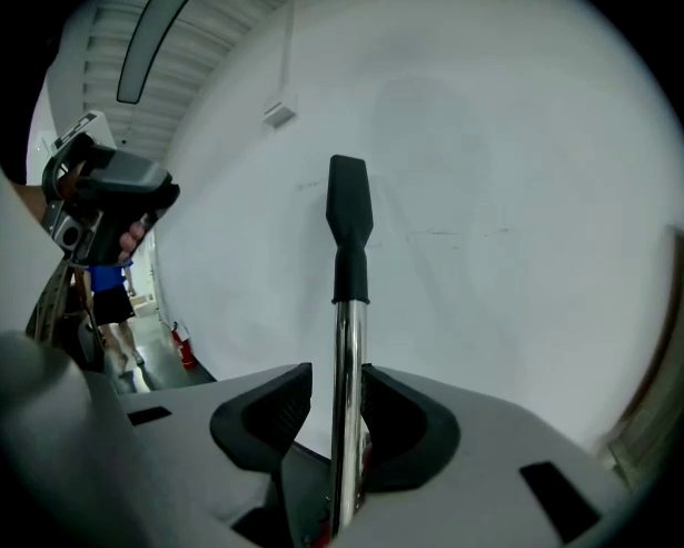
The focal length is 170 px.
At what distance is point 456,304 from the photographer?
265 mm

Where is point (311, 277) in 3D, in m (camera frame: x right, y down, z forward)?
(-0.072, 0.009, 0.396)

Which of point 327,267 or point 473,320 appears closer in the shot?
point 473,320

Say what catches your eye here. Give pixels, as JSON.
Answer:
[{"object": "flat black nozzle", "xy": [347, 208]}]

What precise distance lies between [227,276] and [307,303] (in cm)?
40.9

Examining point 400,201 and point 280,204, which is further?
point 280,204

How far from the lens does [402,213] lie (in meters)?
0.286

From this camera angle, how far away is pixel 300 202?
0.380m

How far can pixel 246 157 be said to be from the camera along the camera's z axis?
1.487ft

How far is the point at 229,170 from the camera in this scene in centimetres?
50.7

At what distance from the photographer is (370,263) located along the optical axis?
0.326 m

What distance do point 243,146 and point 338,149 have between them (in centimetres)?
41.3

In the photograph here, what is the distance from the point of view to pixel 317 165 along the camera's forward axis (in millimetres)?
345

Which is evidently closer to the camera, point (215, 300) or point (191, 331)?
point (215, 300)

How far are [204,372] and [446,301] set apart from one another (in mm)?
1676

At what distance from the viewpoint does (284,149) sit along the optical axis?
14.95 inches

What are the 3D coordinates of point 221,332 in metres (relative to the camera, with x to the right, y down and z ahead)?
(-0.597, 0.291, 0.699)

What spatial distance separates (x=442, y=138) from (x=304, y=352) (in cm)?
59.0
